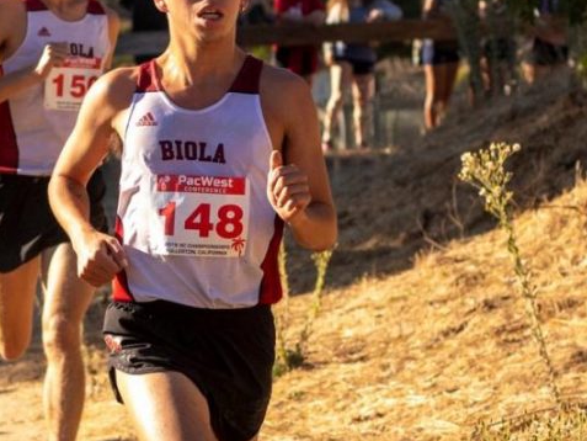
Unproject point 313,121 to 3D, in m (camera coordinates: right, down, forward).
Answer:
(0.05, -0.26, 5.39)

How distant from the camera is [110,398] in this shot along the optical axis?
9.77m

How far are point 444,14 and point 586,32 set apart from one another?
4.56 meters

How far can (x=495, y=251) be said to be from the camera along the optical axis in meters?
10.3

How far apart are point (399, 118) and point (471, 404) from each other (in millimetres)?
13647

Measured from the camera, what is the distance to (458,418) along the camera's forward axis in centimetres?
792

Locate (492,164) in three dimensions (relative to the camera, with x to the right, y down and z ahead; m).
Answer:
(0.58, -0.16, 5.98)

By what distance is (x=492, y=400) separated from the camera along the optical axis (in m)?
7.95

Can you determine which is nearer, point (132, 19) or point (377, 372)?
point (377, 372)

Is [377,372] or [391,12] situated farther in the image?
[391,12]

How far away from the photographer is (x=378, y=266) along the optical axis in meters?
11.2

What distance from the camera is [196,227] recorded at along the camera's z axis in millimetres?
5205

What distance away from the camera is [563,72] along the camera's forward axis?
1336 cm

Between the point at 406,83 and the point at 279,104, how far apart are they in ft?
61.1

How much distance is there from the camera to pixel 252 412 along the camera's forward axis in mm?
5291

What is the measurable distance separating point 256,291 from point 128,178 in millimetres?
449

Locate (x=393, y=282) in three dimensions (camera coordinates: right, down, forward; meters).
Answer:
(0.52, 0.33, 10.65)

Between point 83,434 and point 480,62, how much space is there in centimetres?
674

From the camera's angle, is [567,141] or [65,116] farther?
[567,141]

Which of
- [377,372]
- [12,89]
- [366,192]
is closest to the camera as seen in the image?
[12,89]

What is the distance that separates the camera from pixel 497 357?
8.54 m

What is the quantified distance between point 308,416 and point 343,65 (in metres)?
10.5

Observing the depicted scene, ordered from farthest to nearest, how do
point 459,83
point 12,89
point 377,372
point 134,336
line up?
point 459,83
point 377,372
point 12,89
point 134,336
